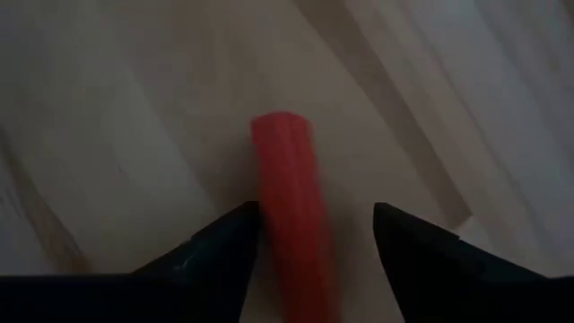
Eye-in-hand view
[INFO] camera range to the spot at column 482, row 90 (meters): 0.136
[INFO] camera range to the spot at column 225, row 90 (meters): 0.111
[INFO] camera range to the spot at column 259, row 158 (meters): 0.102
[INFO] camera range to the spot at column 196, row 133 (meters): 0.107
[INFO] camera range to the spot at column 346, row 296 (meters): 0.111
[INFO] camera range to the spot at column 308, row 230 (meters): 0.099
